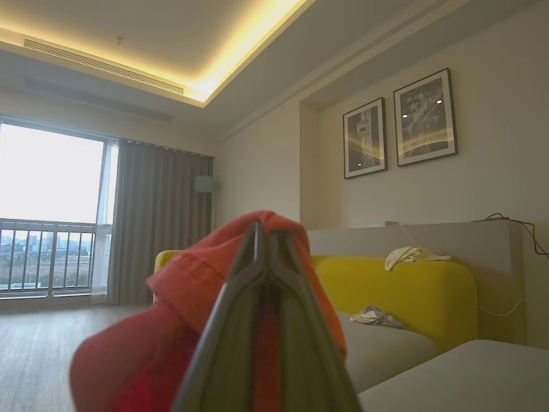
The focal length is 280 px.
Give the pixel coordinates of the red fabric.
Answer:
(185,309)

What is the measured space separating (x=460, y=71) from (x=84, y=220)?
3617 millimetres

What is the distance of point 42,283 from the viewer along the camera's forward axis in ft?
8.988

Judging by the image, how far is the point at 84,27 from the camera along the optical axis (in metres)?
2.137

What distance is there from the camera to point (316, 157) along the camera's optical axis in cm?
252.1

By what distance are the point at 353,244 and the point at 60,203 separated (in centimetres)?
298.4

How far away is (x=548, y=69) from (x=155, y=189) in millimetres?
3472

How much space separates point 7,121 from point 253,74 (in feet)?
8.180

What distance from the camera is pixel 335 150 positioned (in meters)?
2.418

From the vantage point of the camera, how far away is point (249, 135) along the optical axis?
3.105m

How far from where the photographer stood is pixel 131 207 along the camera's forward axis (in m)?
3.153

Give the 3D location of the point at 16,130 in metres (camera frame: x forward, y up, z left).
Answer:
(2.735, 0.767, 2.638)

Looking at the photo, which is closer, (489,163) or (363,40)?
(489,163)

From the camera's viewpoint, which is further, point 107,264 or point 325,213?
point 107,264

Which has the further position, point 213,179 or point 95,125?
point 213,179

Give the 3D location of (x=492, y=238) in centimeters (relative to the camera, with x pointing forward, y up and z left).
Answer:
(130.9, -15.6, -103.2)

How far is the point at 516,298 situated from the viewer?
4.046 ft

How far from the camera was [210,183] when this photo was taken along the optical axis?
3541mm
